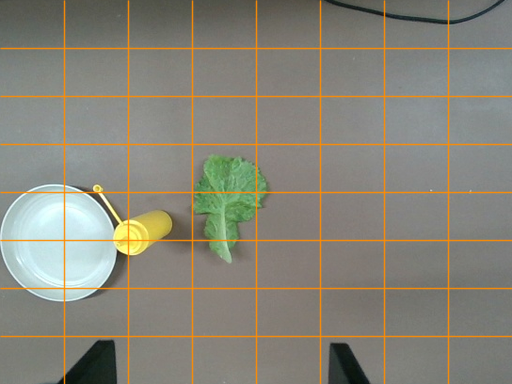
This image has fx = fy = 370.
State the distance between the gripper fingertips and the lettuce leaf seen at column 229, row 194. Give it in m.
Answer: ~0.438 m.
